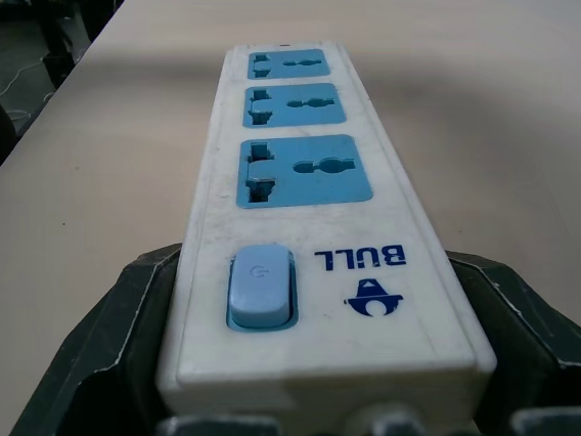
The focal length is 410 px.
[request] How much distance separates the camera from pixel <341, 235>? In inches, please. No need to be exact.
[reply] Approx. 3 inches.
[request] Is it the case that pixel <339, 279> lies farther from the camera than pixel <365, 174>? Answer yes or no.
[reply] No.
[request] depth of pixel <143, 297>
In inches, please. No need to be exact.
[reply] Approx. 3 inches.
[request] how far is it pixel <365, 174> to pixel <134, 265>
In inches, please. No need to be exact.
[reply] Approx. 2 inches.
